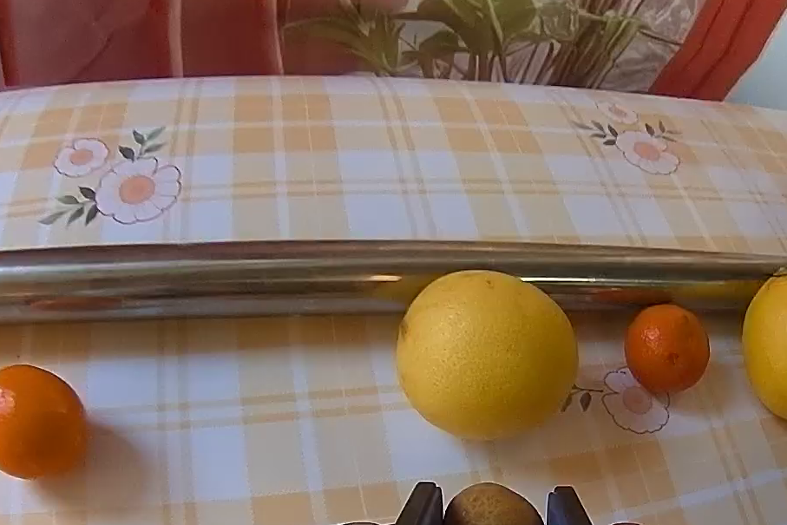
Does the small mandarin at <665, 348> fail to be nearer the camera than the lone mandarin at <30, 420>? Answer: yes
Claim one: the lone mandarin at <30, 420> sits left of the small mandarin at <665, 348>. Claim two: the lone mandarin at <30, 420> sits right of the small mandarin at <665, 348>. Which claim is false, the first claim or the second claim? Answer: the second claim
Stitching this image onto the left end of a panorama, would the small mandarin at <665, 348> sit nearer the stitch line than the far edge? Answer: yes
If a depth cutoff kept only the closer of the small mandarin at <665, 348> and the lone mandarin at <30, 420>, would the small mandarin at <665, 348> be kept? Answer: no
